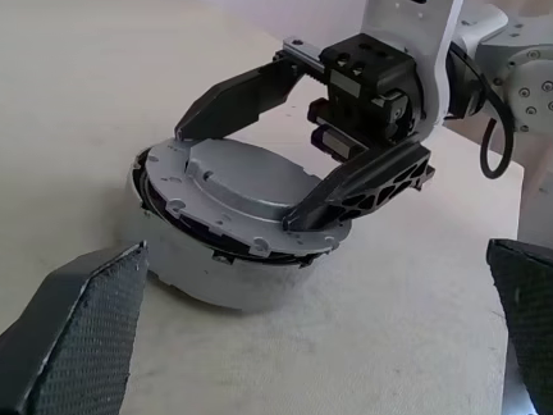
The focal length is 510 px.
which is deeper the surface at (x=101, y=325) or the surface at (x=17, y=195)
The surface at (x=17, y=195).
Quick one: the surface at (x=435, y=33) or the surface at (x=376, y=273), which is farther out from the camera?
The surface at (x=376, y=273).
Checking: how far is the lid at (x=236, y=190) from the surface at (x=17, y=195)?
4in.
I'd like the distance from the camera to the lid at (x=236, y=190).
8in.
